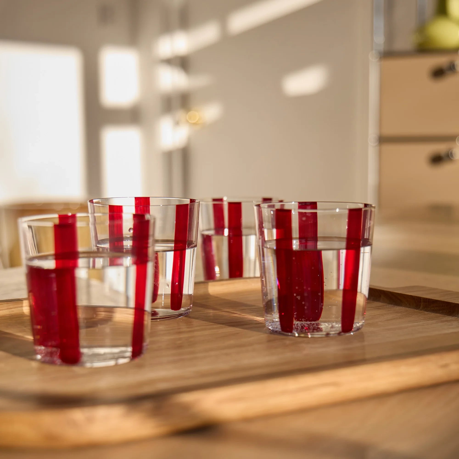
The span of the clear glass tumbler located at (88,286) from edge to edge is 0.092 m.
Along its longest axis, the glass base located at (89,355) measures 0.063 m.
The true length of the glass rim located at (49,216), not its pixel size, is 0.086 m.
From the viewpoint of this photo, the glass base located at (89,355) is 0.575 m away.
Along the camera's viewing axis, the glass rim located at (49,216) is 0.615 m out.
